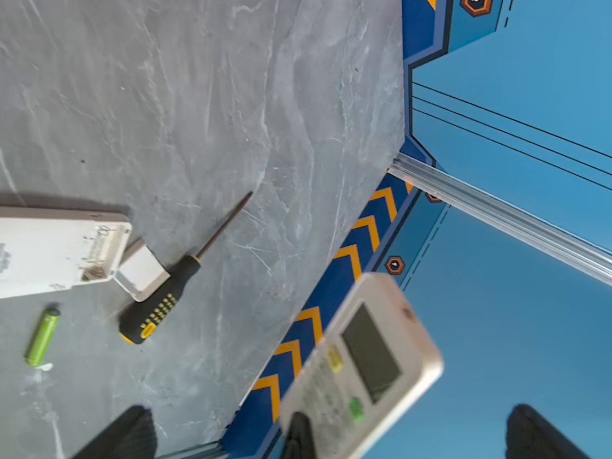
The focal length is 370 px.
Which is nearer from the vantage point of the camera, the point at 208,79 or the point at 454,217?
the point at 208,79

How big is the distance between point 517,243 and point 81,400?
2.693 ft

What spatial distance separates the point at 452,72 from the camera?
590mm

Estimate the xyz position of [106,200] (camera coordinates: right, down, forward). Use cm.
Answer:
(-15.5, -2.2, 30.1)

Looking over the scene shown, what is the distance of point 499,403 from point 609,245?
0.368 metres

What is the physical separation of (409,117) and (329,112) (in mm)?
333

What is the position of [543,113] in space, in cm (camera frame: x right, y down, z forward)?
(37.2, -16.9, 54.0)

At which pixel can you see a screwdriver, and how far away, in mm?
(165, 293), 375 mm

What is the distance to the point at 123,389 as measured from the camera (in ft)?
1.395

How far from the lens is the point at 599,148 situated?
1.733ft

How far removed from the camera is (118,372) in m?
0.406

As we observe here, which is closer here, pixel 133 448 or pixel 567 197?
pixel 133 448

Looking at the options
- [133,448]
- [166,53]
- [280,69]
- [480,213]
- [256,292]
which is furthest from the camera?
[480,213]

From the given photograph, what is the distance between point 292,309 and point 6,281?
52.6cm

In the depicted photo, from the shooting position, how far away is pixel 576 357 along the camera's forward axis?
27.41 inches

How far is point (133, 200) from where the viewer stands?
320mm

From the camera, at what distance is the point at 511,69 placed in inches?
20.29

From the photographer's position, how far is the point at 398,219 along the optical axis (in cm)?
89.0
